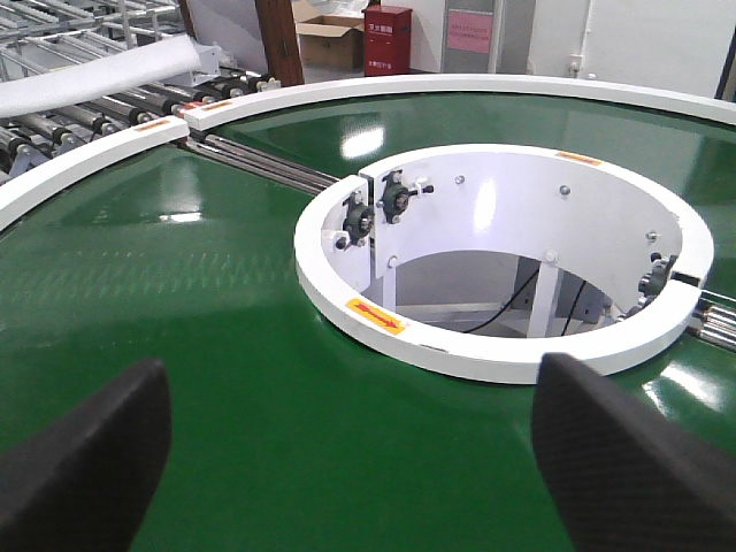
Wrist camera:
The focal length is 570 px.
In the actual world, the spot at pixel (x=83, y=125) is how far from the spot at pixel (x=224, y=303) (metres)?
Around 1.030 metres.

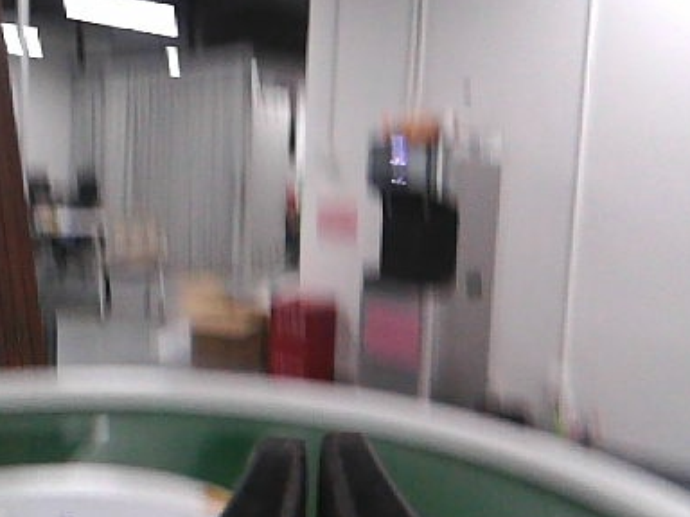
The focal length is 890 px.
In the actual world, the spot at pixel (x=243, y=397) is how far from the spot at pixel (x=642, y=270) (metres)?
Around 2.300 metres.

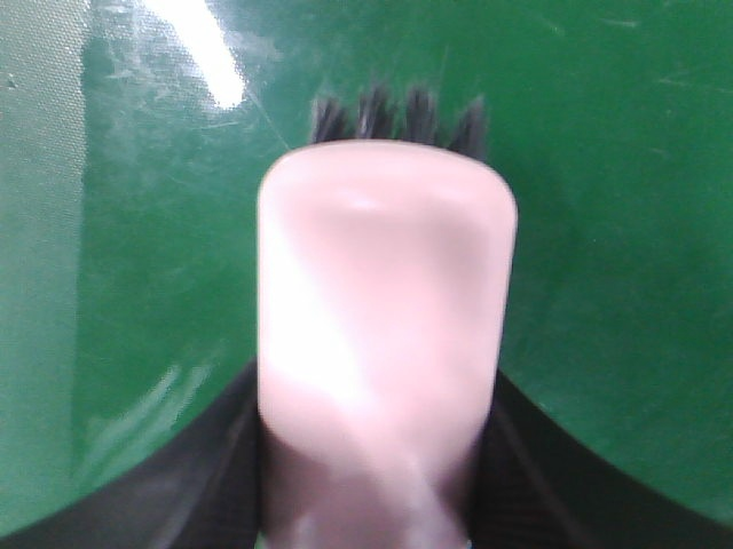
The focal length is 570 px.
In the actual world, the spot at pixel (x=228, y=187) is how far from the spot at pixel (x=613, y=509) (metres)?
Around 0.164 metres.

